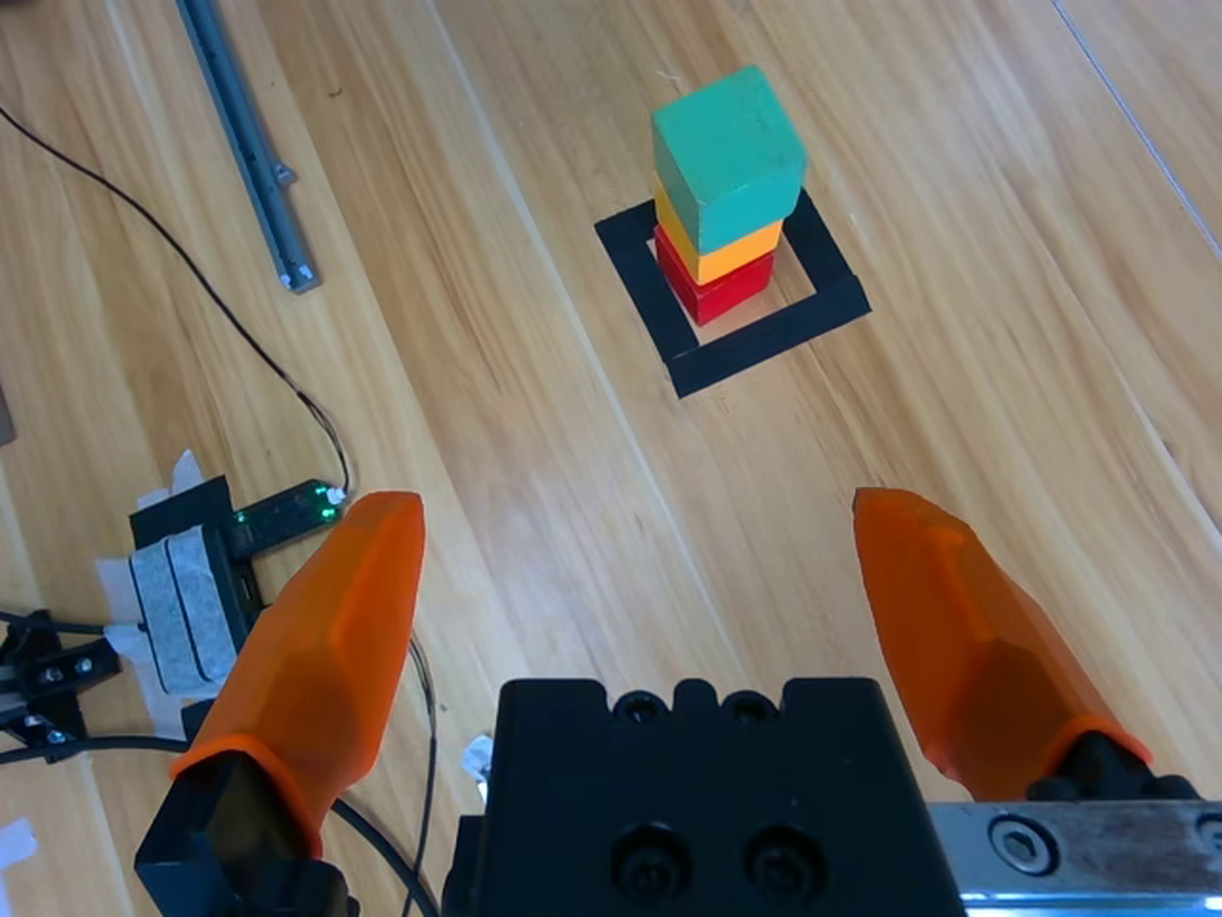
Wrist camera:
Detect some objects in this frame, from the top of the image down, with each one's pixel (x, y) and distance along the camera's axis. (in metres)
1. green block: [730, 159], 0.252 m
2. yellow block: [703, 268], 0.307 m
3. black square frame: [839, 298], 0.363 m
4. red block: [707, 302], 0.344 m
5. black metal bracket: [42, 681], 0.358 m

